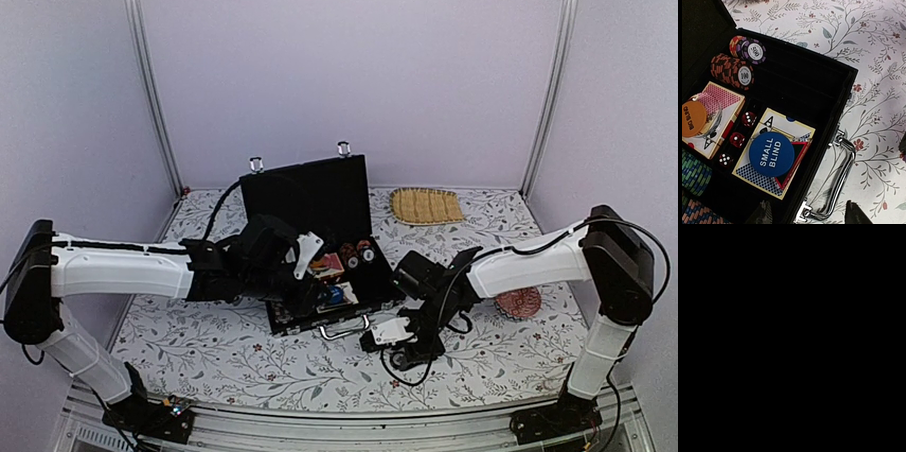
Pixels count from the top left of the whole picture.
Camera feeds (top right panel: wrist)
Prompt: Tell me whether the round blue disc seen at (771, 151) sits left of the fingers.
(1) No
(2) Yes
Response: 2

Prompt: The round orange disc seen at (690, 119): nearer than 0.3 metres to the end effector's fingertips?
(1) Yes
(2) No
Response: 1

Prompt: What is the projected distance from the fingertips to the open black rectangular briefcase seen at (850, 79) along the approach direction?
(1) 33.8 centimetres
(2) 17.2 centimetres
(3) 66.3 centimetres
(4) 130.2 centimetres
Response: 2

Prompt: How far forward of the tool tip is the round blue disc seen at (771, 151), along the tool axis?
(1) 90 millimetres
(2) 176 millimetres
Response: 1

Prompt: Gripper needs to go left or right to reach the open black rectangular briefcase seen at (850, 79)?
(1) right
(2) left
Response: 1

